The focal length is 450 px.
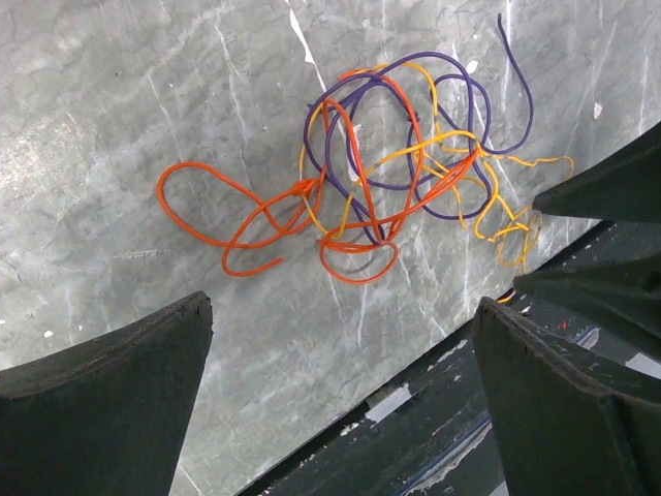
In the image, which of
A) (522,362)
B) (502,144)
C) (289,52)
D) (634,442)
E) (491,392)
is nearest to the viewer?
(634,442)

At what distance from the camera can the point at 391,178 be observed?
0.748ft

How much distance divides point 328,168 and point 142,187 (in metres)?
0.082

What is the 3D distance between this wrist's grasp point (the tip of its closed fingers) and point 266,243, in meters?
0.072

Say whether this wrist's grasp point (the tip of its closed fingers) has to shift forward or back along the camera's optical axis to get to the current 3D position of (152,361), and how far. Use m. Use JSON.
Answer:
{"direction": "back", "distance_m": 0.040}

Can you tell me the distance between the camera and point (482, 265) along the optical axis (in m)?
0.263

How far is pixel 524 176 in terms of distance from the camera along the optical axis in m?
0.263

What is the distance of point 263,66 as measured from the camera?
194 mm

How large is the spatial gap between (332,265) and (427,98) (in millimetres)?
99

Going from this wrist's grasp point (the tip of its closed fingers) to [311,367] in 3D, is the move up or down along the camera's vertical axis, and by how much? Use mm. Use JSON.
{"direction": "down", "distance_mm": 43}

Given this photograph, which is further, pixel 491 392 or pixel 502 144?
pixel 502 144

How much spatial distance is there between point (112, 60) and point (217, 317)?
0.112m

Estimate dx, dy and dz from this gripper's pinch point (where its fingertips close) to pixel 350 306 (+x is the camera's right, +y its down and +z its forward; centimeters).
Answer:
(0.7, 1.2, 8.3)

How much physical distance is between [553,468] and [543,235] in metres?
0.222

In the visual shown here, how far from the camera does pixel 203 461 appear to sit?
21.6 cm

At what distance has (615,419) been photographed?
6.4 cm

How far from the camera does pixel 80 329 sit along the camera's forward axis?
0.185m

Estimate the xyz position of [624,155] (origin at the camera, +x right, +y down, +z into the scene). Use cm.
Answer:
(13.5, -4.2, 19.4)

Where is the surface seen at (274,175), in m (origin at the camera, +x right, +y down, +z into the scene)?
(-0.025, -0.033, 0.205)

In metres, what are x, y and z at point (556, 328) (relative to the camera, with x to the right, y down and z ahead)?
(0.157, 0.056, 0.299)

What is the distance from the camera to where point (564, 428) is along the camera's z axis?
3.14 inches

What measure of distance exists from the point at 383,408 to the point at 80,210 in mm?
182

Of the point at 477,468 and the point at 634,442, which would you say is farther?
the point at 477,468

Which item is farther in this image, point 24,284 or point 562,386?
point 24,284

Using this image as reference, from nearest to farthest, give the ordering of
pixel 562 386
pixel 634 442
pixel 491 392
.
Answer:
pixel 634 442, pixel 562 386, pixel 491 392

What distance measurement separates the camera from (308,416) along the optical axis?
0.235m

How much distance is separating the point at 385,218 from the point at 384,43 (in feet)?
0.278
